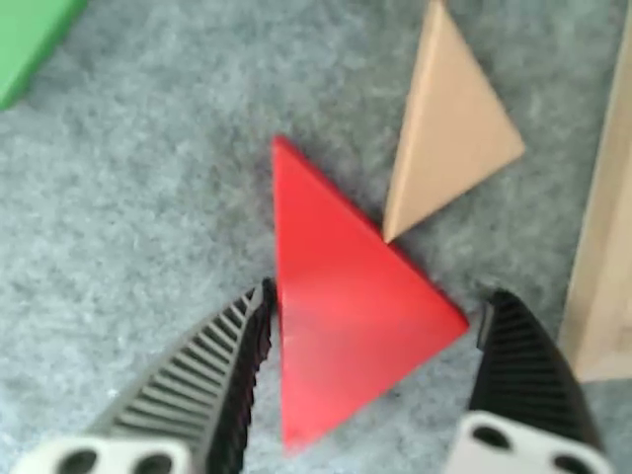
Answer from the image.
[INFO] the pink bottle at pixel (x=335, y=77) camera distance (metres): No pink bottle in this image
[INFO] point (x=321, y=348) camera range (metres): 0.116
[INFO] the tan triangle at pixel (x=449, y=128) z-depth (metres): 0.089
